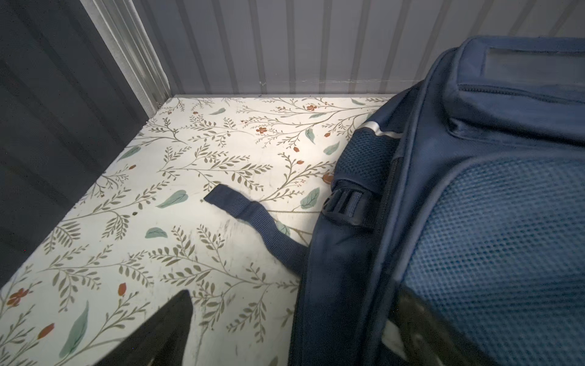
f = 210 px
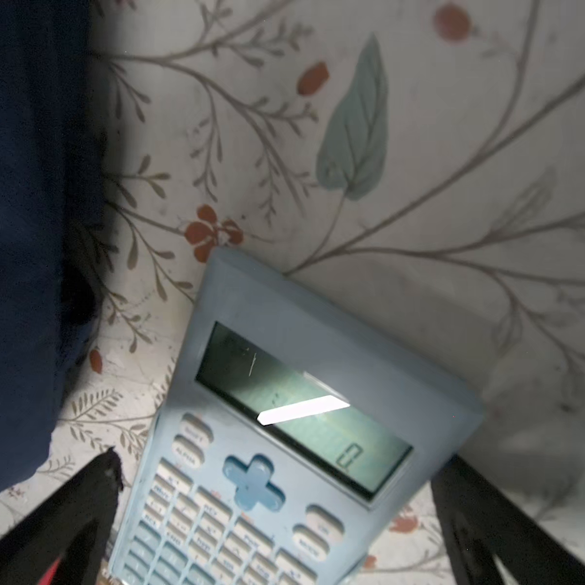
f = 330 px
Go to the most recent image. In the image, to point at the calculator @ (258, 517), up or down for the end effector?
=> Down.
